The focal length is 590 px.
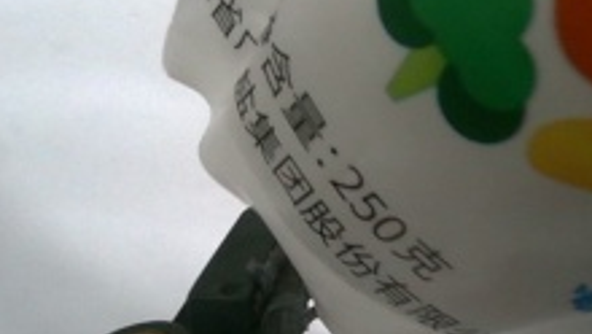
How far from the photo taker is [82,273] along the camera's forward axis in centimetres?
16.7

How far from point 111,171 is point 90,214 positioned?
0.02 meters

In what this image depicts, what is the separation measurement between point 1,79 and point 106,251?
0.11 meters

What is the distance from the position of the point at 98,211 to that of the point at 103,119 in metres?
0.05

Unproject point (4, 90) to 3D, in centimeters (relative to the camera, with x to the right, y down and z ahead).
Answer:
(-10.6, -2.8, 23.9)

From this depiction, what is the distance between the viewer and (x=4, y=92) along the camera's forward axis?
0.24m

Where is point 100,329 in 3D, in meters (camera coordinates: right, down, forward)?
(-0.048, 0.041, 0.153)

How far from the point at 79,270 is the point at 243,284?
10.5cm

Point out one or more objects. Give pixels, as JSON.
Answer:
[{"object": "pouch", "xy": [574, 71]}]

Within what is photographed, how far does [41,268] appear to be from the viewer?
0.17 meters

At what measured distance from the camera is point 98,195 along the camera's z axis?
0.628ft

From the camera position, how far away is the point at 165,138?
212 mm

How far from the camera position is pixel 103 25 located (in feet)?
0.91

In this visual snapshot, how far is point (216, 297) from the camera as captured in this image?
7.5cm

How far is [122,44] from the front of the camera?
264 mm
